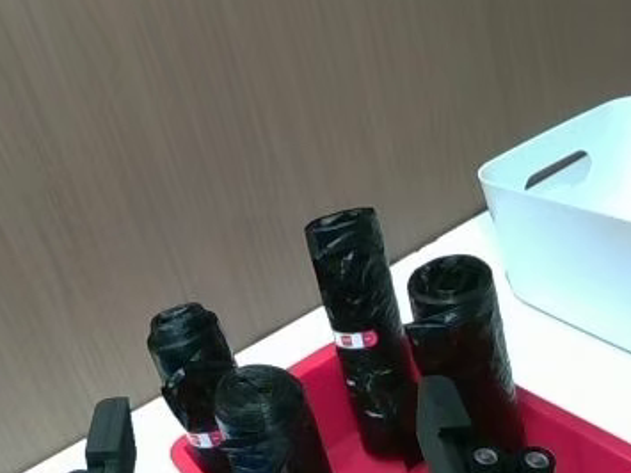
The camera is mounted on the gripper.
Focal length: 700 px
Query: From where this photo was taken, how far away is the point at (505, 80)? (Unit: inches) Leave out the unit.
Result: 28.6
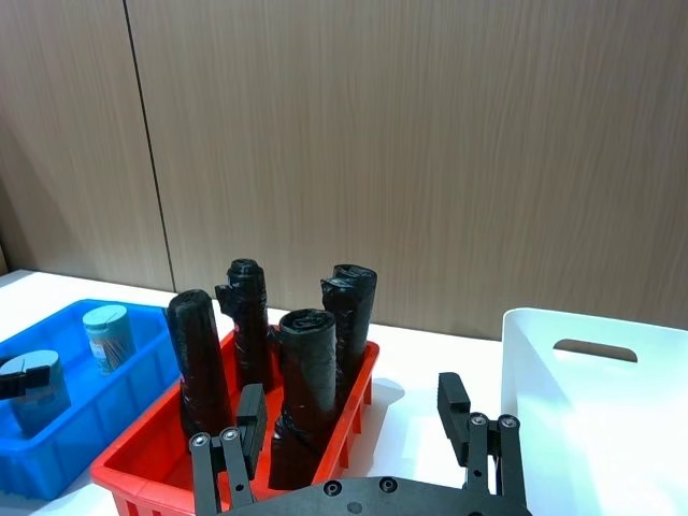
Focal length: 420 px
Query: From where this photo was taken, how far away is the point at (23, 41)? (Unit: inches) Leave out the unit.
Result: 25.9
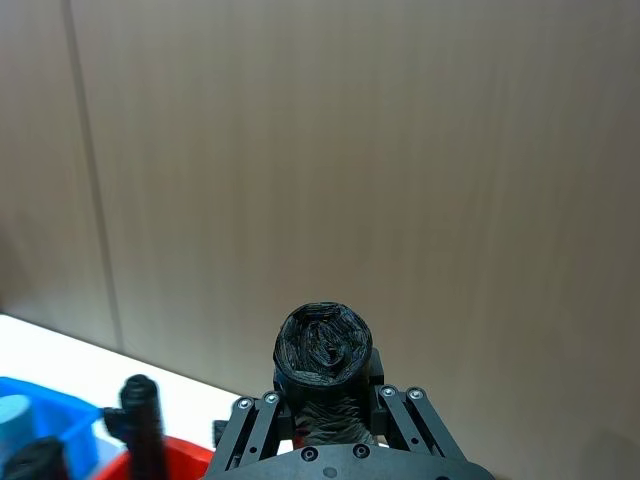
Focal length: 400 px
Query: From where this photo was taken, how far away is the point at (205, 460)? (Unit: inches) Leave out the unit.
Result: 15.7
